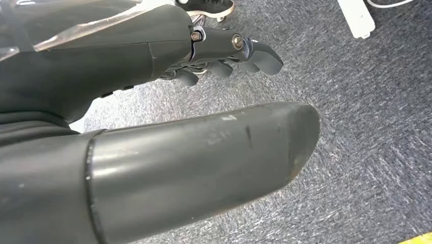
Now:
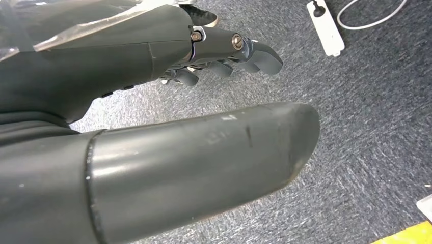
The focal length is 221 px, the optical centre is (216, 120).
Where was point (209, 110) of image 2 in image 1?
[225, 100]
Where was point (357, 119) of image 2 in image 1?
[391, 105]
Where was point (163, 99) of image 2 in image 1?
[178, 90]
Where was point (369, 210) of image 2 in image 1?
[405, 204]
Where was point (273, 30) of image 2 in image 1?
[293, 14]
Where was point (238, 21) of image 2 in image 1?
[255, 6]
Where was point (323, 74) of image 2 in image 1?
[350, 58]
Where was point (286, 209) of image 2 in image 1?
[310, 201]
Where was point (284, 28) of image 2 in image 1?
[305, 11]
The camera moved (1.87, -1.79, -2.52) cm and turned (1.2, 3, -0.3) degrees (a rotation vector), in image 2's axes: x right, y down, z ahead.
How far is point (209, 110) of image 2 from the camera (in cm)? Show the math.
In image 1: (225, 100)
Lens distortion: small
Without the rotation = (225, 100) rotated by (-1.2, -3, 0.3) degrees = (214, 105)
Shift in x = 214 - 209 = 5 px, too small to triangulate
Depth by eye: about 78.5 cm
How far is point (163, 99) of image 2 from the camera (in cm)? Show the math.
In image 1: (178, 90)
Lens distortion: small
Without the rotation = (178, 90) rotated by (-1.2, -3, 0.3) degrees = (166, 94)
Shift in y = 94 - 99 = -5 px, too small to triangulate
Depth by eye: about 94.5 cm
